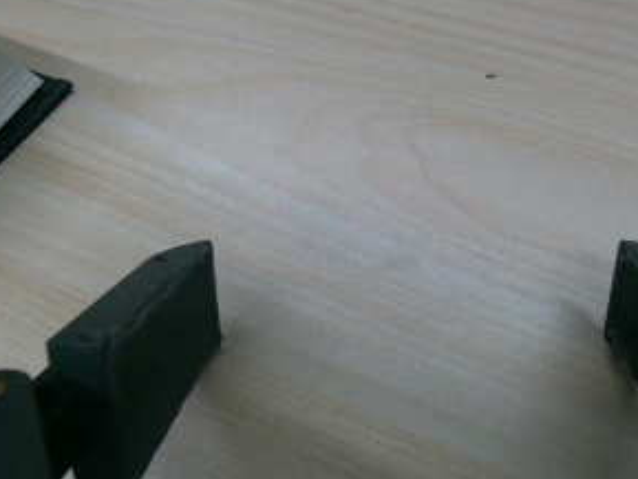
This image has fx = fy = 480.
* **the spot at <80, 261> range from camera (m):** 0.117
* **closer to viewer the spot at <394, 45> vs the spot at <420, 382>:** spot at <420, 382>
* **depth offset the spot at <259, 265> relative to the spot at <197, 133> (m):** -0.021
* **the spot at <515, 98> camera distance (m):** 0.130
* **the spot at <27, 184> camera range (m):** 0.130
